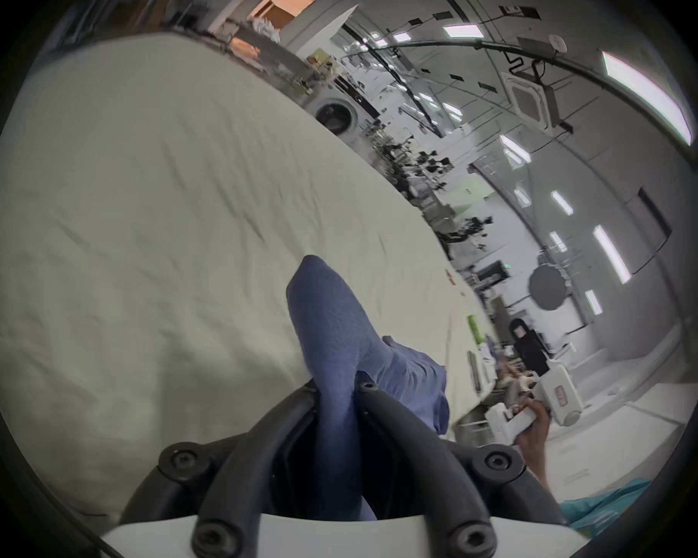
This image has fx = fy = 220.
how far away is point (489, 372) from the camera in this shot

approx. 83.0cm

nearer the camera? point (279, 216) or point (206, 418)

point (206, 418)

From where this photo was taken, how far away is point (170, 243)?

approx. 16.0cm

Distance from camera: which is greater, point (199, 414) or point (466, 333)?

point (466, 333)

